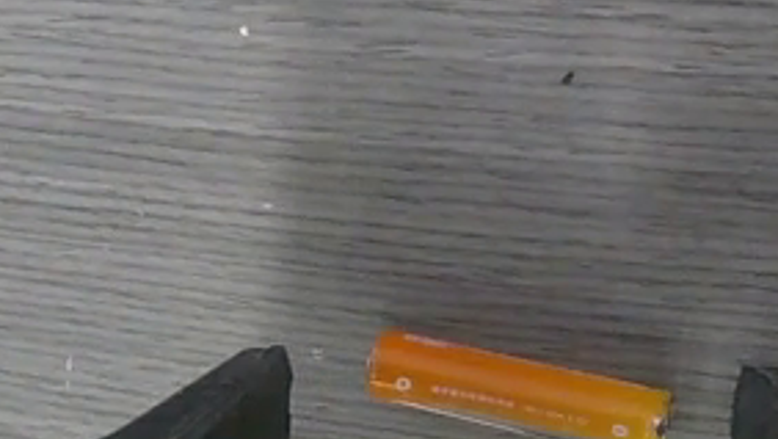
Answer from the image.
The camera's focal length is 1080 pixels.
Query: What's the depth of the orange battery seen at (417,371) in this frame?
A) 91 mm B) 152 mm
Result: B
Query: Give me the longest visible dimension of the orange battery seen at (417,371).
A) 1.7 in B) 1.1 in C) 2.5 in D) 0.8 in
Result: A
